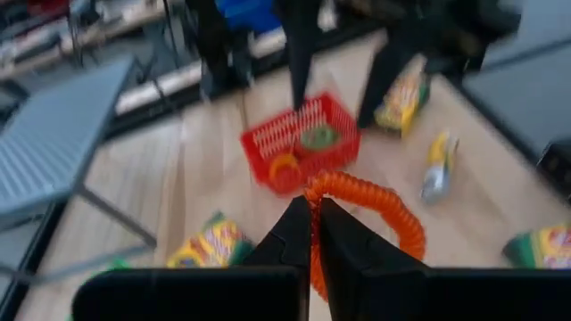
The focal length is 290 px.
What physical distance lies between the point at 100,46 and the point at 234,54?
195.5 centimetres

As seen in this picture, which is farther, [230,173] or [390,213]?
[230,173]

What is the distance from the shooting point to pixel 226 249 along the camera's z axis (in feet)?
1.155

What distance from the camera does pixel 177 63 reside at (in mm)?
2332

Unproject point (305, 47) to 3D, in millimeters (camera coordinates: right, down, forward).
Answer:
(10, -67, 167)

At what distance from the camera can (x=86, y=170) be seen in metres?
0.343

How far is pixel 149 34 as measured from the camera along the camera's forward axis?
2.001 metres

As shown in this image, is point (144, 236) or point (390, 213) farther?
point (144, 236)

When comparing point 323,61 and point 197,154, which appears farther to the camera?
point 323,61

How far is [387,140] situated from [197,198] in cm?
30.5

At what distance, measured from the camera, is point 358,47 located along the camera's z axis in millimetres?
587

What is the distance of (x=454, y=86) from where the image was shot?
43.9 cm

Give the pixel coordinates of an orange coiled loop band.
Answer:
(376, 206)

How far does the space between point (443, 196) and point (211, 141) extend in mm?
398

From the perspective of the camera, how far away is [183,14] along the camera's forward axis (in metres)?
0.504

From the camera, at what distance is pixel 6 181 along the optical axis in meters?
0.371

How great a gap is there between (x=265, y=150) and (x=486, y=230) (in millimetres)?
302

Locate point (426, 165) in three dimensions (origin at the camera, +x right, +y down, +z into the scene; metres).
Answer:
(0.178, 0.003, 0.368)
